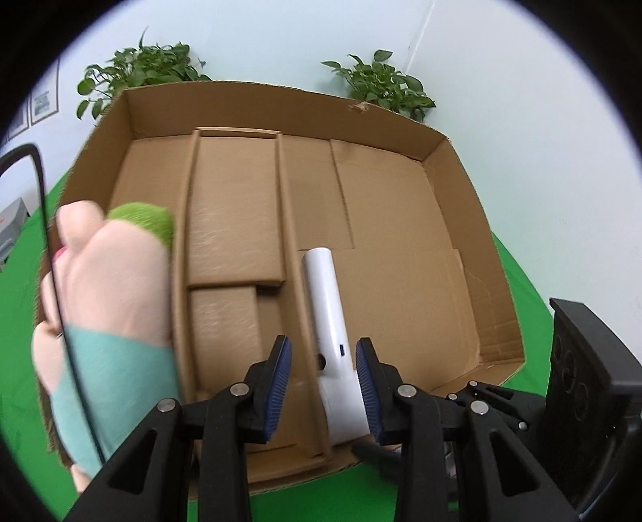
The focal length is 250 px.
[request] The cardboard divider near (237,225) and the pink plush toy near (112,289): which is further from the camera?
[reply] The cardboard divider
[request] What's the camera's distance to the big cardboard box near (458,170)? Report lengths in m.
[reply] 0.285m
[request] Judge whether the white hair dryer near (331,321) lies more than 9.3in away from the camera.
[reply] No
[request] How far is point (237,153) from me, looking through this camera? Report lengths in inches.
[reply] 6.8in
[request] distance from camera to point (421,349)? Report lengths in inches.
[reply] 9.2in
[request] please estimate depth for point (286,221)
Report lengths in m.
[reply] 0.171m
